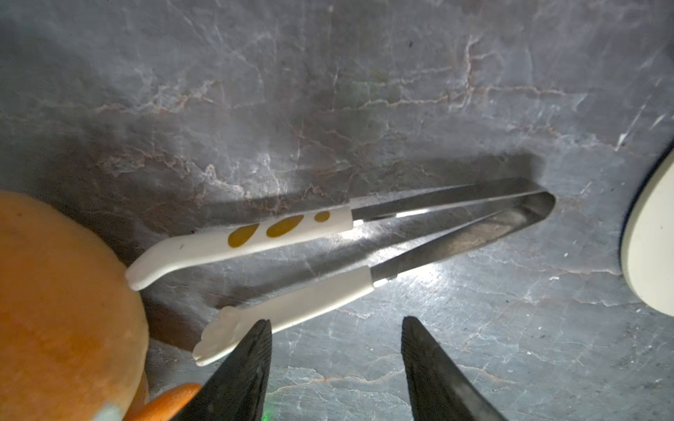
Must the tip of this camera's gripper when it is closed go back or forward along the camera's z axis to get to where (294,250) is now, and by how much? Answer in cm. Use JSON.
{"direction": "forward", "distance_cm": 2.3}

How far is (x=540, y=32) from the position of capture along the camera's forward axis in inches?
3.18

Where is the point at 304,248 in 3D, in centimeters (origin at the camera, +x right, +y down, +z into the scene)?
(-1.6, 2.2, 11.7)

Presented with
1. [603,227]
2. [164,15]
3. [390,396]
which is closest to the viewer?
[164,15]

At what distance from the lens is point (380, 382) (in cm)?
16.2

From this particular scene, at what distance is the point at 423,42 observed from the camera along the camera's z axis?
8.2 cm

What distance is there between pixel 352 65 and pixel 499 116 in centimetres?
6.0

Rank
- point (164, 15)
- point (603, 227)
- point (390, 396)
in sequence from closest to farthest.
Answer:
1. point (164, 15)
2. point (603, 227)
3. point (390, 396)

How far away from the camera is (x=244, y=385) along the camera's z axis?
0.07 m

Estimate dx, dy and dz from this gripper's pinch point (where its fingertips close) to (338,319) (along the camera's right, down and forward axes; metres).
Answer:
(0.001, 0.014, 0.043)

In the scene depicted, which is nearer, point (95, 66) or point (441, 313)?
point (95, 66)

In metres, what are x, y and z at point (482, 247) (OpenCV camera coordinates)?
(0.073, 0.022, 0.116)

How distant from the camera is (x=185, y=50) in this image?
84 millimetres

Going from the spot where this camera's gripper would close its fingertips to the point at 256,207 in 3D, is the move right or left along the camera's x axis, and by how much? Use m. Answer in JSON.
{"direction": "left", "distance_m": 0.037}

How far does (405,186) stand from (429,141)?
0.78 inches

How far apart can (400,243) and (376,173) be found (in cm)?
3.7

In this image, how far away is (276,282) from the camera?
127mm

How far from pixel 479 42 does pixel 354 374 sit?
18.3 cm

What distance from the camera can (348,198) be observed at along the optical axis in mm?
106

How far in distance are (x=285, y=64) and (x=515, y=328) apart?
18.0 cm

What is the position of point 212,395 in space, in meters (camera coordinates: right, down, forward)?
(-0.031, 0.046, 0.060)

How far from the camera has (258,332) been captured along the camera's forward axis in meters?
0.08

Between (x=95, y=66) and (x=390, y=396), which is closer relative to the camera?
(x=95, y=66)

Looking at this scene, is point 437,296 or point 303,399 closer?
point 437,296

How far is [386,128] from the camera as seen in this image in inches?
3.71

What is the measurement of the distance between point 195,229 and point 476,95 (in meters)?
0.13

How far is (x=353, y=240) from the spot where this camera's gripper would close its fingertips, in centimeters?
3.9
